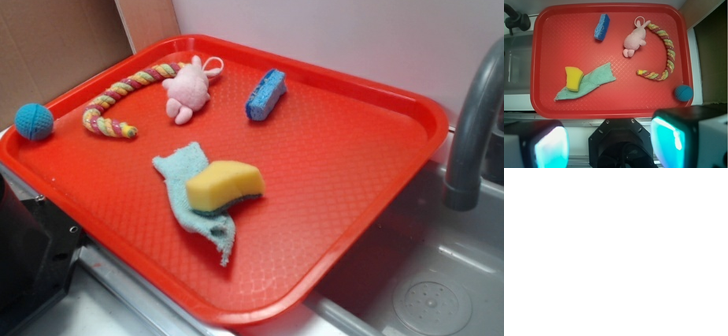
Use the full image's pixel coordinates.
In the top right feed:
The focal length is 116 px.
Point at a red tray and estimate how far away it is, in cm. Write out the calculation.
Position in the image: (543, 105)
Edge pixels: (531, 62), (689, 59)
Size in pixels = √((689 − 531)² + (62 − 59)²) = 158 px
Actual size ≈ 40.1 cm
Distance from the camera = focal length × actual size / size in pixels = 116 × 40.1 / 158 = 29.4 cm
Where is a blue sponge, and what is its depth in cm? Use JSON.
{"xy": [602, 27], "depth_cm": 28.1}
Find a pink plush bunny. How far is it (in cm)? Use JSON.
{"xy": [634, 38], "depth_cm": 26.4}
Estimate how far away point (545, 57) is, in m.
0.292
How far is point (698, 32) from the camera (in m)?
0.297
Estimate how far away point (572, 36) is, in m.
0.298
